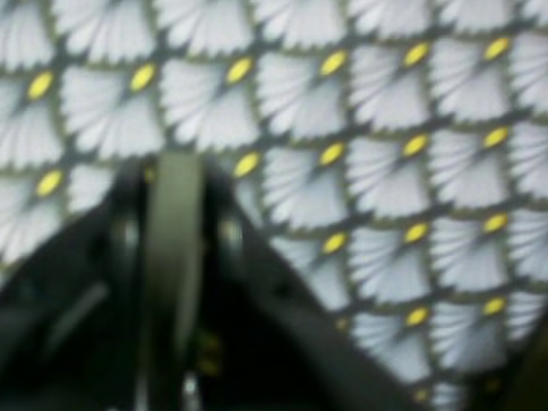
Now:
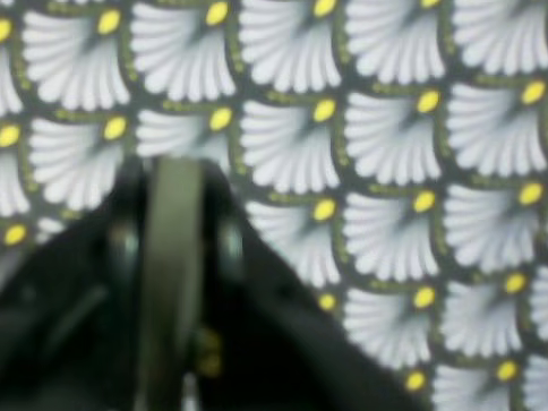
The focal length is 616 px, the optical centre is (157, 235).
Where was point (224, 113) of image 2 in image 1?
out of view
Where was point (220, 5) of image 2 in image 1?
out of view
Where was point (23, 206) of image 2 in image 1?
out of view
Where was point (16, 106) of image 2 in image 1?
out of view
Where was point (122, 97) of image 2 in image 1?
out of view
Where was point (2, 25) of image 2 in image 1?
out of view
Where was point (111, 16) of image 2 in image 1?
out of view
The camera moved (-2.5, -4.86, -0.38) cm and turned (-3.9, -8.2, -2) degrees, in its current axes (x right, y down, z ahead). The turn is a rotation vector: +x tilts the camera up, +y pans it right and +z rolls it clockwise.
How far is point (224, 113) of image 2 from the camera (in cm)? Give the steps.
Match in image 1: out of view, so can't triangulate
Depth by eye ≈ 16.6 cm
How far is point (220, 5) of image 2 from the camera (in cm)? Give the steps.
Match in image 1: out of view, so can't triangulate
Depth by eye ≈ 16.0 cm
